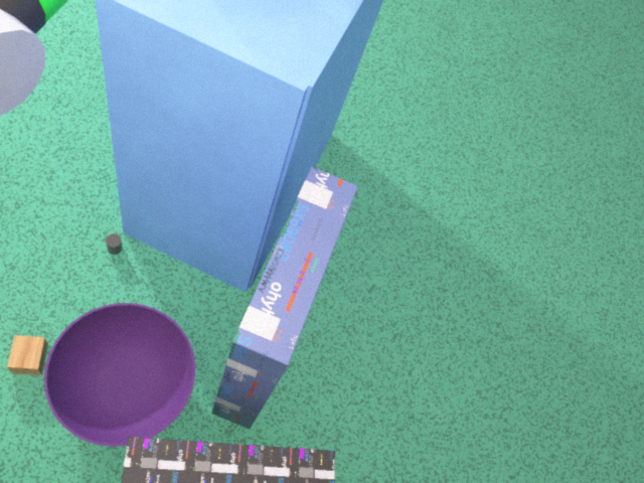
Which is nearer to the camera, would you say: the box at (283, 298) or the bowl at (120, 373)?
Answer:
the box
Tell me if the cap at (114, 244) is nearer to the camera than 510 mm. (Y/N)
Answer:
N
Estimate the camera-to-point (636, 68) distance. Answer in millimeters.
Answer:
1258 mm
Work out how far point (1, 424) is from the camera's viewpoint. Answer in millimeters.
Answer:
717 mm
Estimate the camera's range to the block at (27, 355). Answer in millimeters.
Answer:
730 mm
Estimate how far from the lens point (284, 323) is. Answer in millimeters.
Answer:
551 mm
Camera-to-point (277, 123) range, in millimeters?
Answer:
544 mm
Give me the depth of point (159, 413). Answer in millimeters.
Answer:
745 mm
